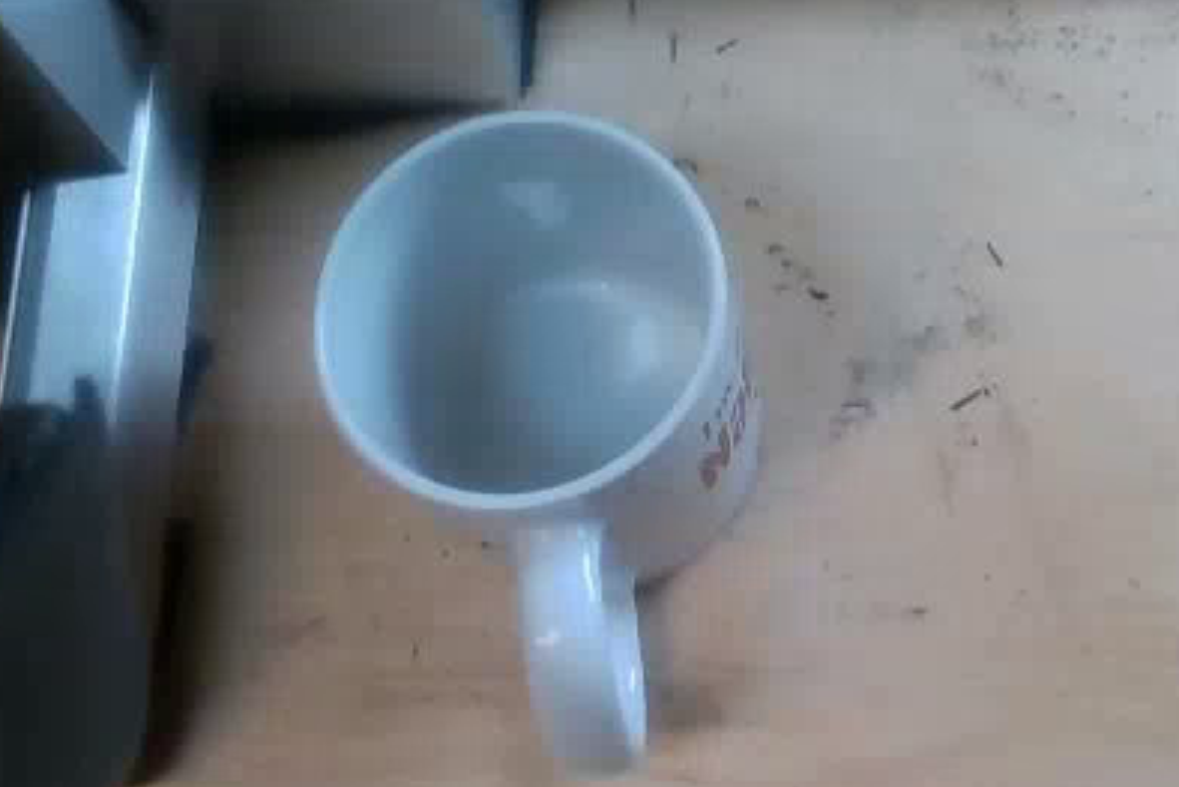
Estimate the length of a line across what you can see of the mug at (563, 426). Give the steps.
Actual size ≈ 6.6 cm
Opposite edges: (443, 507), (737, 311)
Size in the image = √((737 - 443)² + (507 - 311)²) = 353 px
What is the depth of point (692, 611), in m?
0.426
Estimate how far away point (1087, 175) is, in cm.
46.2
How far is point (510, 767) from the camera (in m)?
0.415
